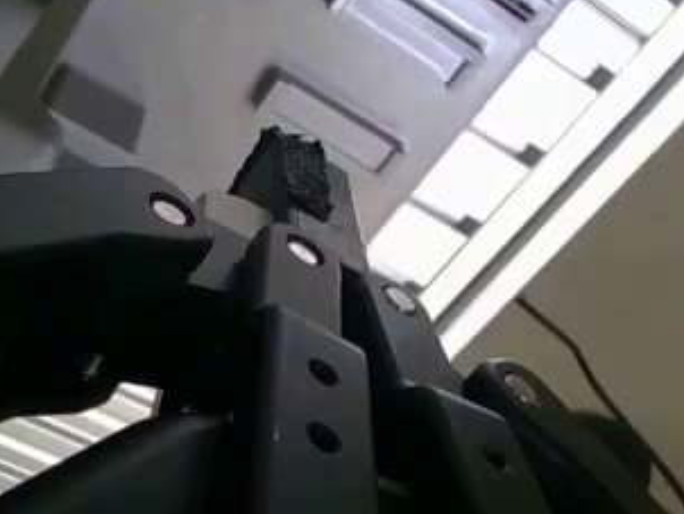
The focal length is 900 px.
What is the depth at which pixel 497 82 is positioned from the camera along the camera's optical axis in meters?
0.34

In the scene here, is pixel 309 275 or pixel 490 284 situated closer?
pixel 309 275

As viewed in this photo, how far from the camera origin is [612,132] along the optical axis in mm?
364

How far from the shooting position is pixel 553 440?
4.31 inches

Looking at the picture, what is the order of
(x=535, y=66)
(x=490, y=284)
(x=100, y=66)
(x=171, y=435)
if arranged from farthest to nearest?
(x=490, y=284) > (x=535, y=66) > (x=100, y=66) > (x=171, y=435)

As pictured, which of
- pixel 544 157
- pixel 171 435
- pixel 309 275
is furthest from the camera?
pixel 544 157

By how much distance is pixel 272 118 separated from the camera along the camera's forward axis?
12.84 inches

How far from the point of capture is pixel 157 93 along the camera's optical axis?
0.33 m

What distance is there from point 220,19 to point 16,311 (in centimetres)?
23.8

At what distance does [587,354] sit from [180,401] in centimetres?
148.0

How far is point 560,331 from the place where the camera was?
1.44m

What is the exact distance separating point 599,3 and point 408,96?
2.97 inches

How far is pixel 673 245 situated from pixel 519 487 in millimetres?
1400

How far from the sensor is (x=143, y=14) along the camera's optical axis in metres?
0.31

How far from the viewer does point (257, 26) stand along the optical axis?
315mm

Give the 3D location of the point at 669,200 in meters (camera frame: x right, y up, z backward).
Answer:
(0.478, 0.084, -1.353)

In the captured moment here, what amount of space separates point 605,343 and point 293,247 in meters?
1.46

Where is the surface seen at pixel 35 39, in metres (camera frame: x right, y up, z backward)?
(-0.078, 0.056, -0.222)

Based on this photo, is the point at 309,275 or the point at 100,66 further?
the point at 100,66

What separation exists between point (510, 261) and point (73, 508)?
1.095 feet

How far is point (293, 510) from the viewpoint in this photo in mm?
73

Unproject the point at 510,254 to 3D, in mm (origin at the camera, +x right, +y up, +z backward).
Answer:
(71, 1, -390)

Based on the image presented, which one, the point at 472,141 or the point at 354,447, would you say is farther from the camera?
the point at 472,141
